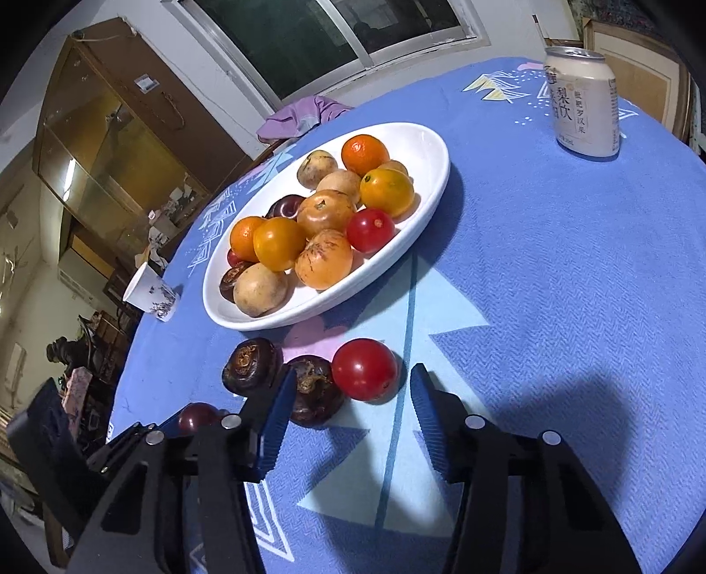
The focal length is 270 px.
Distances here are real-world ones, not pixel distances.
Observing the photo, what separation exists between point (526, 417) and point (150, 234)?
164.5 centimetres

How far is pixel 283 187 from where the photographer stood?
0.312 metres

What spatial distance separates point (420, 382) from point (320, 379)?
0.056 meters

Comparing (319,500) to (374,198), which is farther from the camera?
(374,198)

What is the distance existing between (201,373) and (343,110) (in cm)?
91.8

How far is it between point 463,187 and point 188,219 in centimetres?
129.1

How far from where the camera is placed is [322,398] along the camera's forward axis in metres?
0.132

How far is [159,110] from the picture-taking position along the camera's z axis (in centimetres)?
74.7

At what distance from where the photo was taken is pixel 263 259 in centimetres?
17.9

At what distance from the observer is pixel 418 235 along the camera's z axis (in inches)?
6.07

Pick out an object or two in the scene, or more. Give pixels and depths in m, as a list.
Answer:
- tomato (364,369): 0.121 m

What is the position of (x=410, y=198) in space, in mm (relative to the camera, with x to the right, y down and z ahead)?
(38, -71, 175)

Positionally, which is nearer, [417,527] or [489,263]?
[417,527]

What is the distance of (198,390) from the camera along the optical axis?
21.8 centimetres

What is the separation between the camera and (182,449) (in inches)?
2.55

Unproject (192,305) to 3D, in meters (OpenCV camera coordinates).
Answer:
(-0.225, 0.005, 0.329)

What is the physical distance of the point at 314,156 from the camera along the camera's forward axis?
256mm

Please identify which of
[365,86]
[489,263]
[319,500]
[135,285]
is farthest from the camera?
[365,86]
